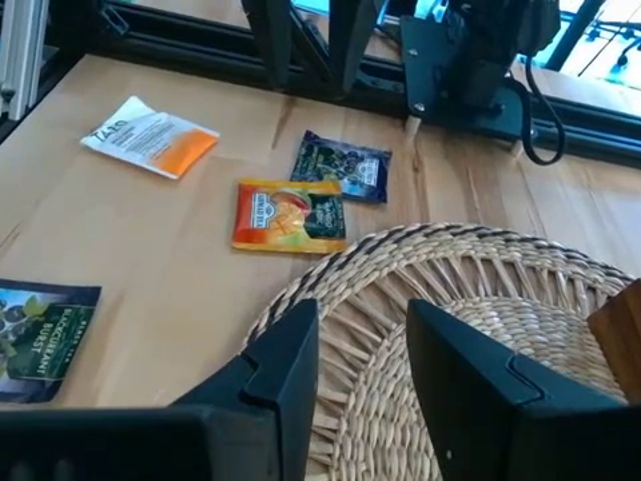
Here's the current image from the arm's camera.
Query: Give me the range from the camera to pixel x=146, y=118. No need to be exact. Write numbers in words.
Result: three hundred fifty-four millimetres
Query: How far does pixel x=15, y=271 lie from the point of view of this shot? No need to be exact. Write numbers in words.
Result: two hundred forty-nine millimetres
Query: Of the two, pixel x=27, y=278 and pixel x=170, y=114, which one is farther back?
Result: pixel x=170, y=114
